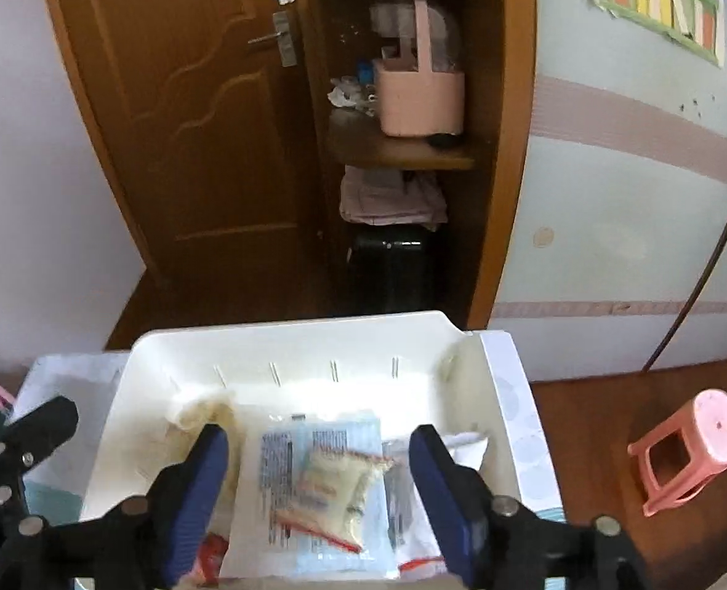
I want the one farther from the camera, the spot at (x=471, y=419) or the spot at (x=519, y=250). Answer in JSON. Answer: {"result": "spot at (x=519, y=250)"}
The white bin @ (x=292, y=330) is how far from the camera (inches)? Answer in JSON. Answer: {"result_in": 12.6}
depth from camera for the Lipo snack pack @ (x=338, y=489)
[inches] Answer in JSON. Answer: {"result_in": 9.8}
